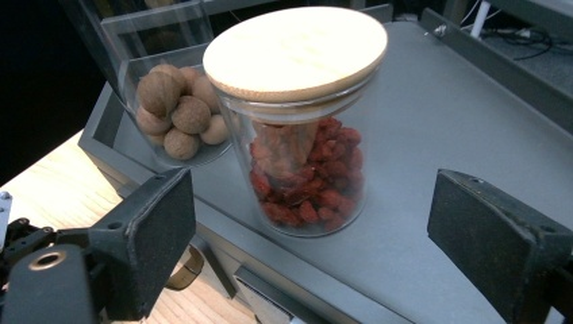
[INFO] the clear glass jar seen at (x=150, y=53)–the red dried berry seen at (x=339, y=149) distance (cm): 10.3
